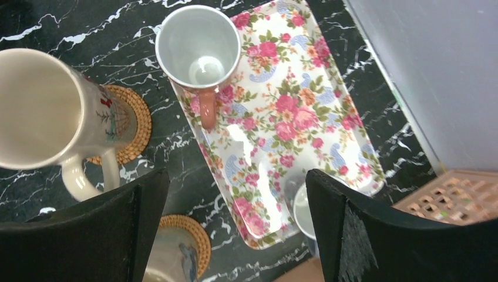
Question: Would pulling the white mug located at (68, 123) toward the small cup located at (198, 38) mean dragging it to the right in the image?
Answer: Yes

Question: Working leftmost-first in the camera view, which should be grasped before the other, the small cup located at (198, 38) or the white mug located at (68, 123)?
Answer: The white mug

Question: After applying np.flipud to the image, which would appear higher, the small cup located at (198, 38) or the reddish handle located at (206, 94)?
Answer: The reddish handle

